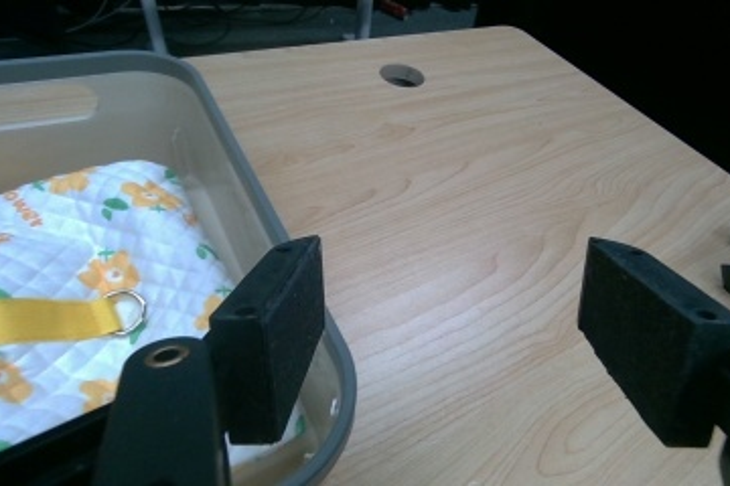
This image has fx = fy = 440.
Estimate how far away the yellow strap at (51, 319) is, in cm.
19.2
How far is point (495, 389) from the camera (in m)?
0.258
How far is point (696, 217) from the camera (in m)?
0.408
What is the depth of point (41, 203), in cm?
23.0
